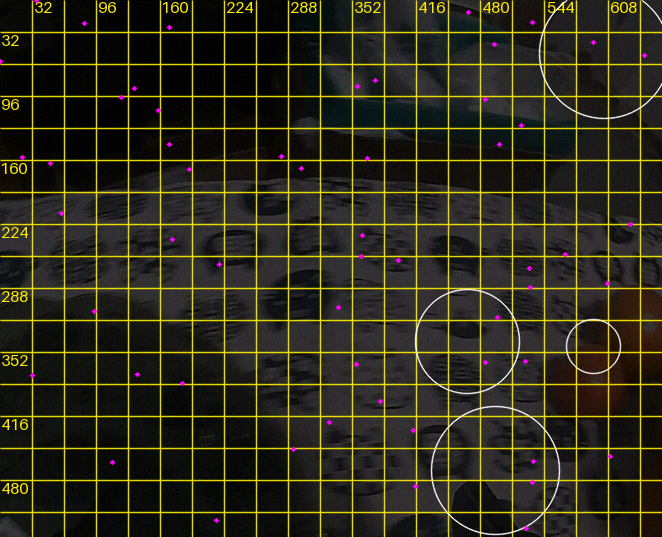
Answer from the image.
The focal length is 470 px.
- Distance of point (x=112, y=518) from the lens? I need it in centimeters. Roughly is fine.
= 8
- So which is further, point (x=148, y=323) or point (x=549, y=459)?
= point (x=549, y=459)
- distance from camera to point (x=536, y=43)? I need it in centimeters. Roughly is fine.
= 154
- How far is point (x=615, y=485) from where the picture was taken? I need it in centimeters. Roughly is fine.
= 24
